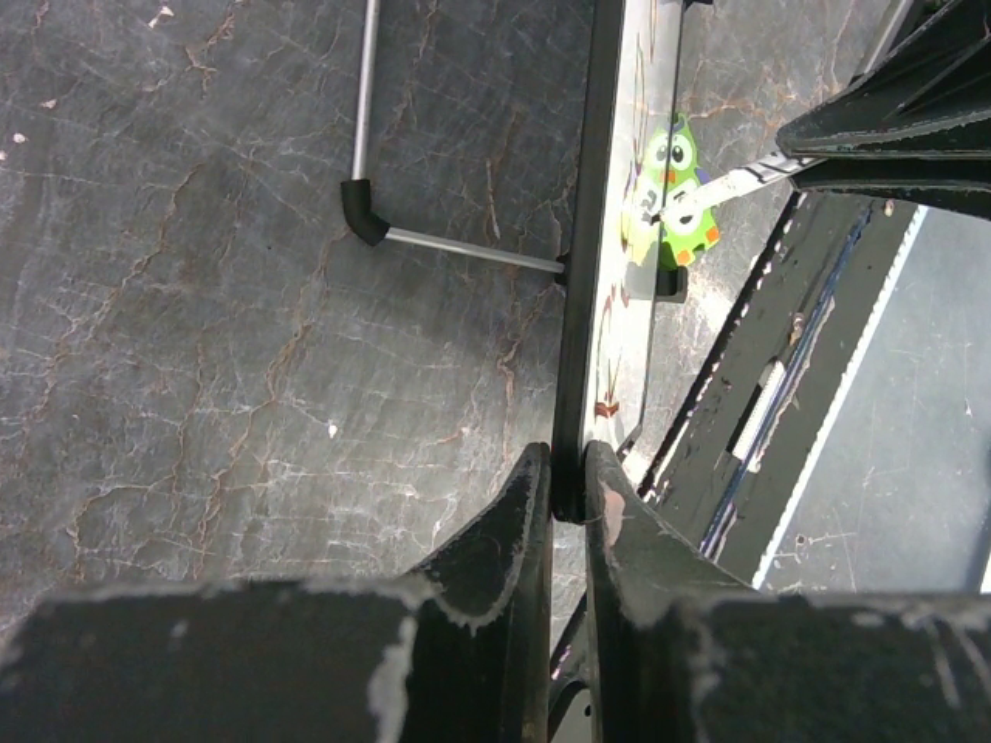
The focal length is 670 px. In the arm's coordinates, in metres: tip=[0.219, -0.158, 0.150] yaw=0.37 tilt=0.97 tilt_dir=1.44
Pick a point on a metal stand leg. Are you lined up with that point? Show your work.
Metal stand leg: pixel (367, 225)
Spot straight below the gripper: (363, 400)
Error right in the picture: about 0.002 m
Error up in the picture: about 0.070 m
Picture right, in the arm's axes = (cos(yaw), sin(yaw)) = (cos(0.37), sin(0.37)) = (0.932, 0.362)
Picture up, in the arm's axes = (-sin(yaw), cos(yaw)) = (-0.362, 0.932)
Move = error right * picture right + error up * picture up = 0.002 * (0.932, 0.362) + 0.070 * (-0.362, 0.932) = (-0.023, 0.066) m
Target = tip + move = (0.219, -0.158) + (-0.023, 0.066) = (0.196, -0.092) m
Length of the move = sqrt((-0.023)^2 + 0.066^2) = 0.070 m
Lined up (within 0.02 m)? 0.070 >= 0.02, so no
